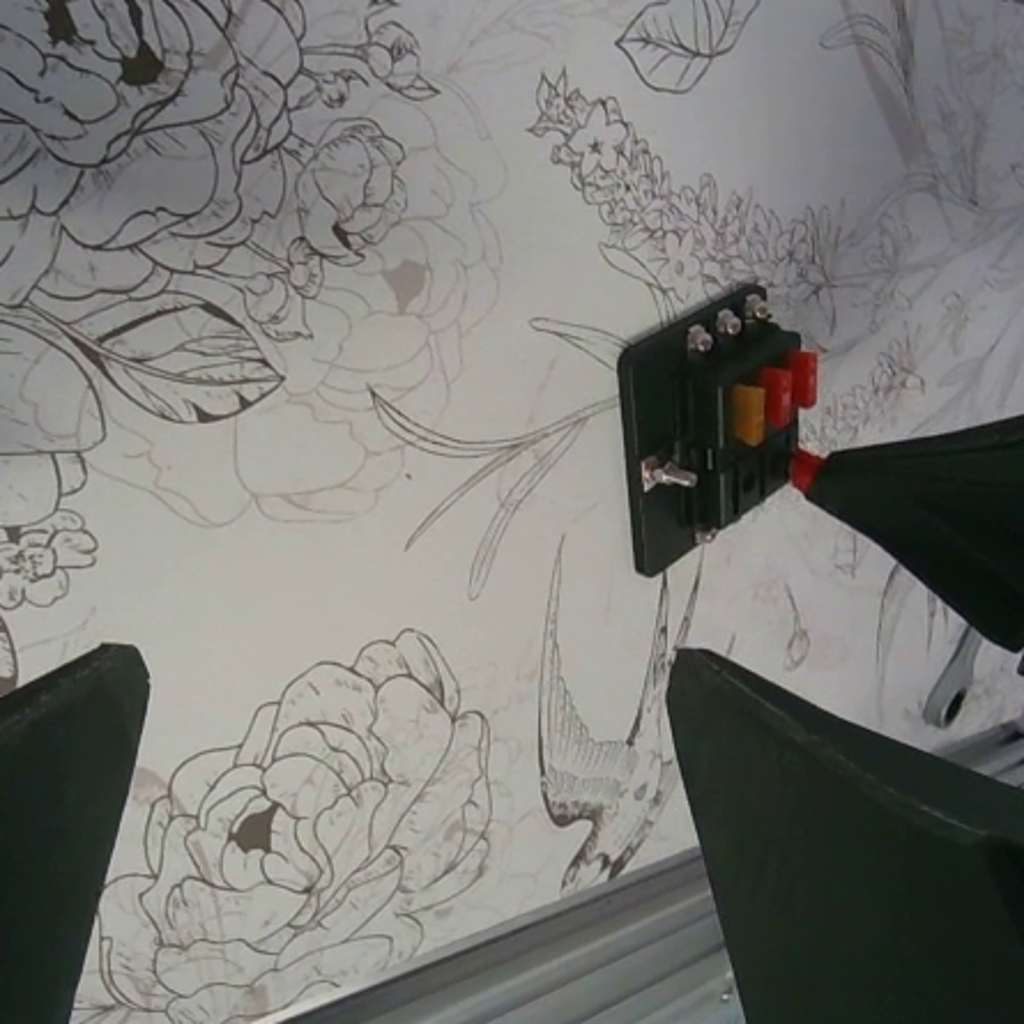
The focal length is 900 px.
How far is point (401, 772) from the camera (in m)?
0.283
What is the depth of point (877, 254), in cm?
35.3
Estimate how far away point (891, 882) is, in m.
0.080
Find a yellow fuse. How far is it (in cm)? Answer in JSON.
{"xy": [749, 401], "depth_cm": 29.0}
